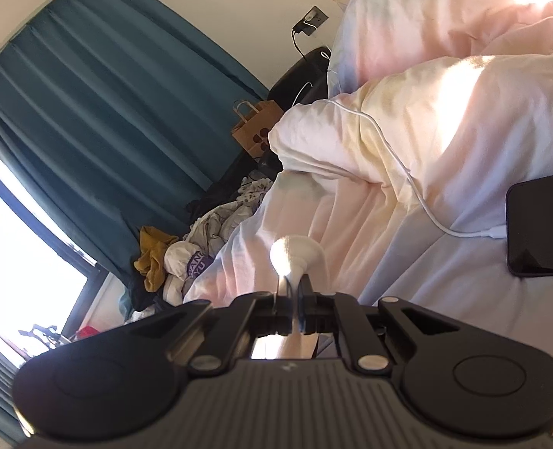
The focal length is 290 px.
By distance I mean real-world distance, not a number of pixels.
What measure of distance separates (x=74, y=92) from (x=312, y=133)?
1.571 meters

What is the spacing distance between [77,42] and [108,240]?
127.9 centimetres

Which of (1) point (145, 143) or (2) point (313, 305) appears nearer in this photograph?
(2) point (313, 305)

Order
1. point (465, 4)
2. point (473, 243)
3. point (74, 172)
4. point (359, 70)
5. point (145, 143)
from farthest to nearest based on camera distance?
point (145, 143) > point (74, 172) > point (359, 70) > point (465, 4) > point (473, 243)

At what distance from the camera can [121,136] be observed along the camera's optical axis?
1.366 meters

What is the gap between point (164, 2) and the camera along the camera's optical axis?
137.3cm

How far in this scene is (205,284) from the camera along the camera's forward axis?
0.507 meters

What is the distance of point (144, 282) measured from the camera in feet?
3.775

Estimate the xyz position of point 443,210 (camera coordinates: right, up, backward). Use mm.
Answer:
(162, 12, -245)

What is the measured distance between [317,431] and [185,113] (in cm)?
173.2

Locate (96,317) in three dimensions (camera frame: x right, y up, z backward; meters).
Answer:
(-1.023, -0.535, -1.332)

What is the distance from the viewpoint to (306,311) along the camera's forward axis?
9.9 cm

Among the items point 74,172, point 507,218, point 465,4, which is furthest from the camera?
point 74,172

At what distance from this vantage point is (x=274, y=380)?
0.054 m

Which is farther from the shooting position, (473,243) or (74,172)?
(74,172)

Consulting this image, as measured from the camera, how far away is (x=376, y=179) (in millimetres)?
356

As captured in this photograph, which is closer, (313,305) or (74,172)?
(313,305)

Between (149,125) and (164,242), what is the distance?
0.718 metres

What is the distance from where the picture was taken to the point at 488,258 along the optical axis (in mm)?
187

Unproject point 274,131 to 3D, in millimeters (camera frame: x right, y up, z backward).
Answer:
(-7, 217, -646)

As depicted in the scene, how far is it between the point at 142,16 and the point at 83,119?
0.797m

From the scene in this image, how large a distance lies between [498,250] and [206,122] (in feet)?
5.432

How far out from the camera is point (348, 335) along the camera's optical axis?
69mm
